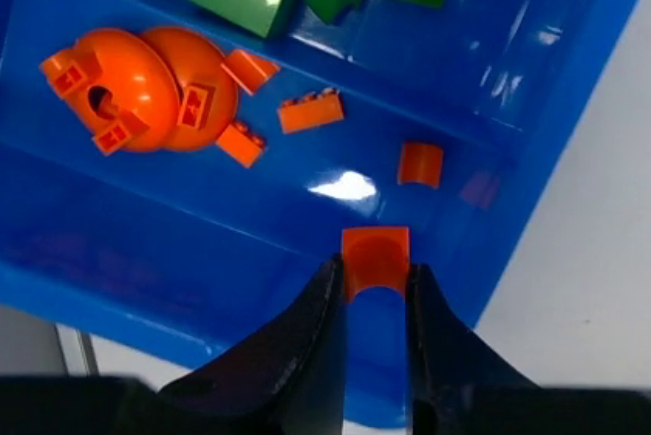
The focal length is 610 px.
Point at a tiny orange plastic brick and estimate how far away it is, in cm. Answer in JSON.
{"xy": [376, 253], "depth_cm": 14.4}
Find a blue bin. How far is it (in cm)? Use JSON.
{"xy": [163, 253], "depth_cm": 21.4}
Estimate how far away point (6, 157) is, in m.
0.23
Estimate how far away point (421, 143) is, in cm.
23.8
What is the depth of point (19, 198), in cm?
20.8
